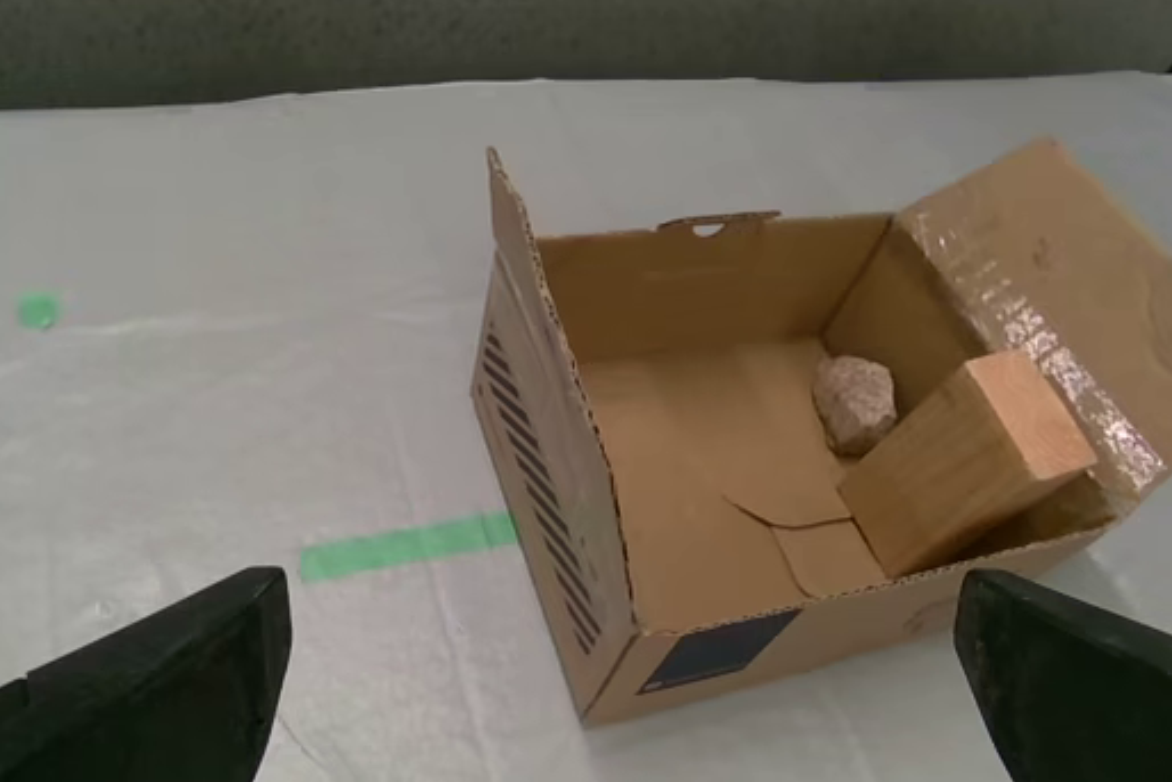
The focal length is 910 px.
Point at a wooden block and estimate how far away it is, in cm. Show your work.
Position in the image: (993, 441)
Endpoints: (918, 406), (999, 523)
Span in pixels = √((999 − 918)² + (523 − 406)²) = 142 px
True span ≈ 6.3 cm
Distance = focal length × true span ÷ span in pixels = 910 × 6.3 ÷ 142 = 40.4 cm
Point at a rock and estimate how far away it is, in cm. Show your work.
Position in the image: (851, 388)
Endpoints: (819, 410), (892, 400)
Span in pixels = √((892 − 819)² + (410 − 400)²) = 74 px
True span ≈ 4.0 cm
Distance = focal length × true span ÷ span in pixels = 910 × 4.0 ÷ 74 = 49.2 cm
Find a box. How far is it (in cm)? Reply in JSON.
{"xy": [698, 559], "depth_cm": 46.3}
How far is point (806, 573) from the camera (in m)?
0.468
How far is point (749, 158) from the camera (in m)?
0.673
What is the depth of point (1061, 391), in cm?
40.8
